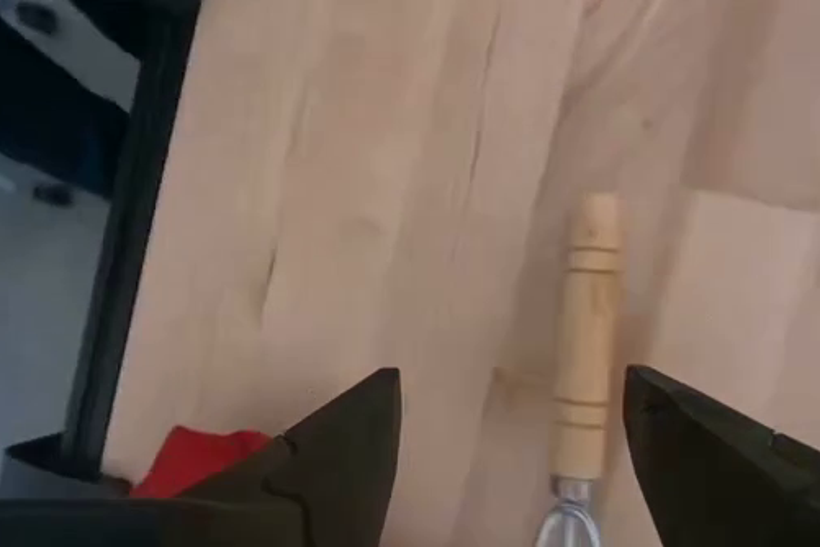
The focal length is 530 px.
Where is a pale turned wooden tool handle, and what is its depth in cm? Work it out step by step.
Position in the image: (591, 279)
Endpoints: (574, 476), (600, 194)
Size in pixels = sqrt((600 - 574)**2 + (476 - 194)**2) = 283 px
Physical size ~ 9.2 cm
Depth = focal length * physical size / size in pixels = 530 * 9.2 / 283 = 17.2 cm
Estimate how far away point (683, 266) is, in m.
0.182
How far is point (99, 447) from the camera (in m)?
0.220
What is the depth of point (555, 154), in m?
0.189
